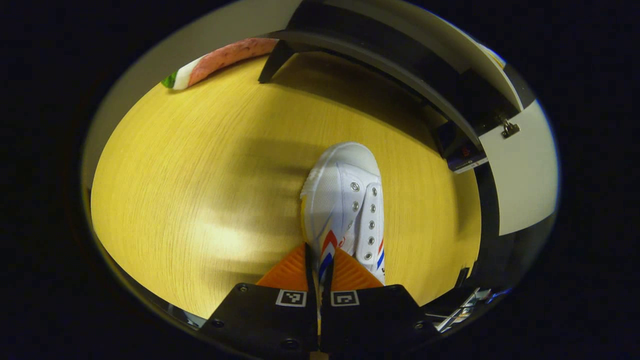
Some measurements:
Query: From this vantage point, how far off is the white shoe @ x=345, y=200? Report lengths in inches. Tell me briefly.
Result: Approximately 5.4 inches.
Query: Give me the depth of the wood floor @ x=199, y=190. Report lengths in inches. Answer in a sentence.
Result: The wood floor @ x=199, y=190 sits about 5.5 inches away.
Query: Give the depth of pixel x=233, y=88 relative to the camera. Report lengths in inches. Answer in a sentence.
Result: The camera is 7.4 inches from pixel x=233, y=88.
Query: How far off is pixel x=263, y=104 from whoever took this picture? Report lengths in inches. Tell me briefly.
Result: About 7.7 inches from the camera.
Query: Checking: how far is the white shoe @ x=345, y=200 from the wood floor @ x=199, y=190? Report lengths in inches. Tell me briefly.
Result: Somewhere around 6.1 inches.
